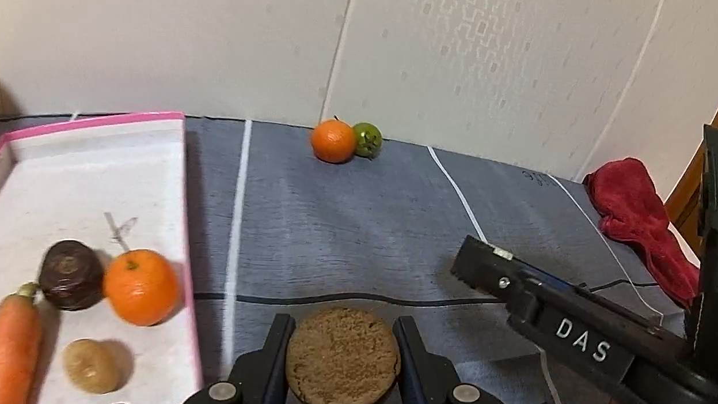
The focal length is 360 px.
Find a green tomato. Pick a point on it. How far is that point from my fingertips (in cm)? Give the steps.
Where the fingertips would meet: pixel (342, 324), depth ≈ 13.1 cm
Green tomato: pixel (369, 137), depth ≈ 31.4 cm
Ahead = object depth - fingertip depth = 31.4 - 13.1 = 18.3 cm
Right of the fingertips ≈ 2.5 cm
Down from the fingertips ≈ -12.1 cm
Total distance = sqrt(ahead^2 + right^2 + down^2) = sqrt(18.3^2 + 2.5^2 + (-12.1)^2) = 22.1 cm
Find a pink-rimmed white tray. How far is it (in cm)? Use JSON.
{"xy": [46, 184], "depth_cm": 20.8}
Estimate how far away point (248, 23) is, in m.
0.266
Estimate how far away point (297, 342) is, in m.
0.099
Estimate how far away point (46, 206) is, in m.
0.194
